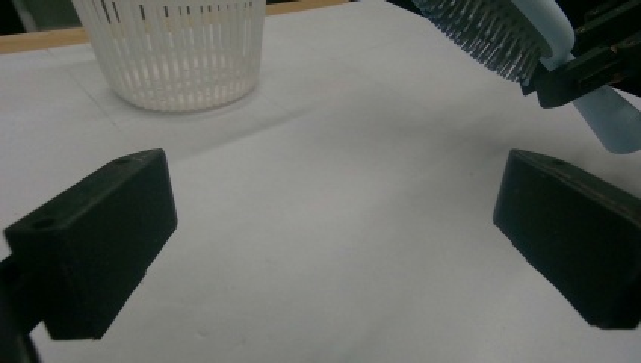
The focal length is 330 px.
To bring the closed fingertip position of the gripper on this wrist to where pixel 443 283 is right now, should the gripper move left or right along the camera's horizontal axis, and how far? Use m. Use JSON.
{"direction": "right", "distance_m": 0.064}

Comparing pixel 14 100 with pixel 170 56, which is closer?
pixel 170 56

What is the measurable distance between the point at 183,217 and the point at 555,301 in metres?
0.217

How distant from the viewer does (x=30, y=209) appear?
17.9 centimetres

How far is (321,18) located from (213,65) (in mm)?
300

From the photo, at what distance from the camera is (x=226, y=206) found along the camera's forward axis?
0.201 metres

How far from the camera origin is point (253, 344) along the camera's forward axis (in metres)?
0.145

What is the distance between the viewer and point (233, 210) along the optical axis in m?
0.199

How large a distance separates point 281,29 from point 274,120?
222 millimetres

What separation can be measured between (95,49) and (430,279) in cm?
27.8

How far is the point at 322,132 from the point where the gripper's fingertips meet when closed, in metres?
0.171

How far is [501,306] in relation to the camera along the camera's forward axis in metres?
0.177

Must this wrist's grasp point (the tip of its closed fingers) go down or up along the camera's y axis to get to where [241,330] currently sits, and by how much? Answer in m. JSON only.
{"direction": "down", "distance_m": 0.072}

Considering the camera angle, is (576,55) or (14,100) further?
(14,100)

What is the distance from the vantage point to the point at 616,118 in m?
0.230

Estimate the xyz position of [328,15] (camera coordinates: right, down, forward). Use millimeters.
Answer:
(12, -256, 504)

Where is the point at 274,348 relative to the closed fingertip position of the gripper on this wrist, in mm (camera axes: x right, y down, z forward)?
(-25, 78, 37)

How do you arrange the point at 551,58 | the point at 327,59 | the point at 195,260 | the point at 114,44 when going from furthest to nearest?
1. the point at 327,59
2. the point at 114,44
3. the point at 551,58
4. the point at 195,260

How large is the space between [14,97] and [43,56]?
0.249 ft

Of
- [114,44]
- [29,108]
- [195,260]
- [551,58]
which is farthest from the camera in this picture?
[29,108]

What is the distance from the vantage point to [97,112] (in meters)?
0.251

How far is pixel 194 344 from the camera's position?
0.142 meters

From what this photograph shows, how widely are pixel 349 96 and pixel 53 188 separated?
0.247 meters

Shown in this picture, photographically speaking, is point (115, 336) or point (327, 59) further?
point (327, 59)

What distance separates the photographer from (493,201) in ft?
0.787

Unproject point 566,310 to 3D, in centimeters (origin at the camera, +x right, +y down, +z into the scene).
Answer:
(13.6, 7.1, 18.0)

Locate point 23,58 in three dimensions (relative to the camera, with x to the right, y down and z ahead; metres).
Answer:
(-0.270, -0.112, 0.296)
